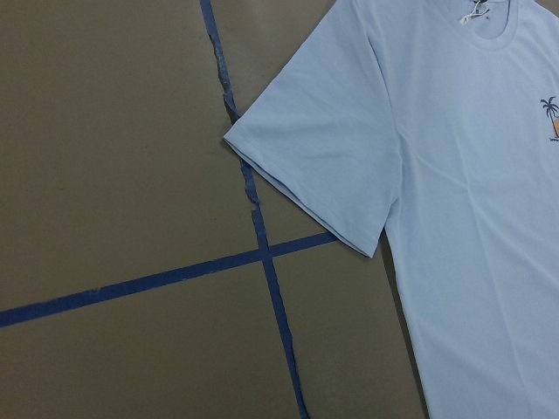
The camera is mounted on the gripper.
Of the surface at (100, 255) and the surface at (441, 386), the one farther from the camera is the surface at (441, 386).
Of the surface at (162, 108) and the surface at (554, 325), the one farther from the camera is the surface at (554, 325).
Of the surface at (419, 98) and the surface at (31, 319), the one farther from the camera is the surface at (419, 98).
